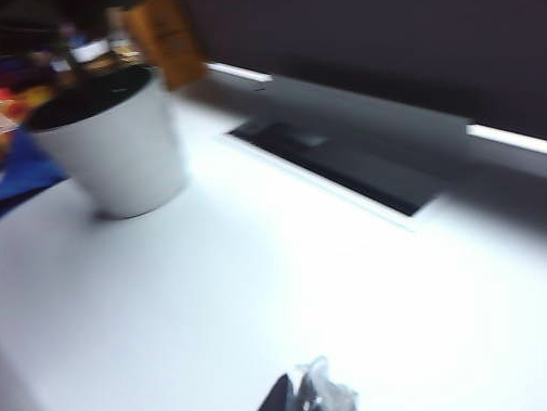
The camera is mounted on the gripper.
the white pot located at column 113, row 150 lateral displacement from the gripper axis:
left by 9 inches
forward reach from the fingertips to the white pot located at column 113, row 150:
14 inches
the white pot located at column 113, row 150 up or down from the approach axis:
down
